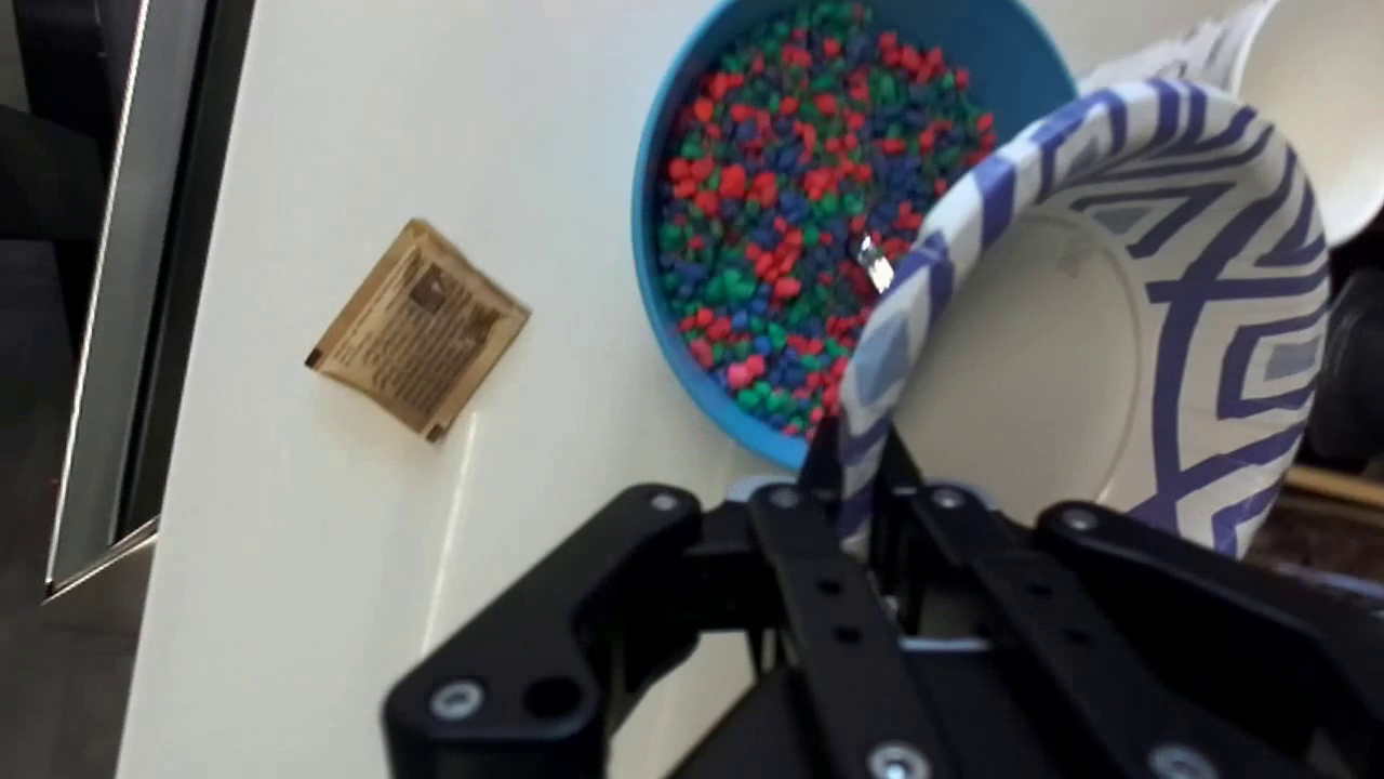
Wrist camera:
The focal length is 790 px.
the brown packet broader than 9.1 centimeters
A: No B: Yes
A
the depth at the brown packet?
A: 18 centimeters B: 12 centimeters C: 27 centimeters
C
